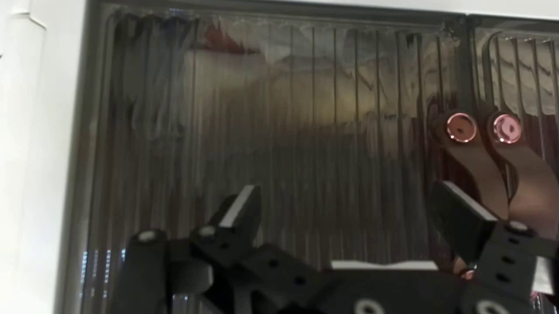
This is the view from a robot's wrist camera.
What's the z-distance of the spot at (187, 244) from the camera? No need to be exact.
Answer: In this image, the depth of the spot at (187, 244) is roughly 4 in.
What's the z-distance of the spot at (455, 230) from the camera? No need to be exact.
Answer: In this image, the depth of the spot at (455, 230) is roughly 6 in.
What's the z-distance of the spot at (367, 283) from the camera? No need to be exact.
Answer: In this image, the depth of the spot at (367, 283) is roughly 3 in.
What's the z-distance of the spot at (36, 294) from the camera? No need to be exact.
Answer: In this image, the depth of the spot at (36, 294) is roughly 5 in.
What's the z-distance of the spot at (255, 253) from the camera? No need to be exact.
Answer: In this image, the depth of the spot at (255, 253) is roughly 4 in.
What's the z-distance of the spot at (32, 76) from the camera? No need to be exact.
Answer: In this image, the depth of the spot at (32, 76) is roughly 6 in.
